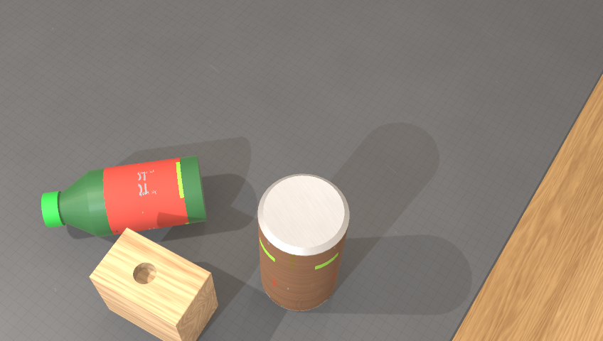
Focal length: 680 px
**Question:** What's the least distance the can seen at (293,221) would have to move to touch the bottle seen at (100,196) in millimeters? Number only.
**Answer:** 57

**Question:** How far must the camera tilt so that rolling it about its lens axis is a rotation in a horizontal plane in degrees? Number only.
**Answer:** 31

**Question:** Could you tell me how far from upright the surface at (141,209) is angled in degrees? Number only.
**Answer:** 38

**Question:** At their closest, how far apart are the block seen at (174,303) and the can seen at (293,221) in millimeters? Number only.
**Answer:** 40

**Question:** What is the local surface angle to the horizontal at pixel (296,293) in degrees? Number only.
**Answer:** 90

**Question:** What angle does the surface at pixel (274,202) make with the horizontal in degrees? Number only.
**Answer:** 0

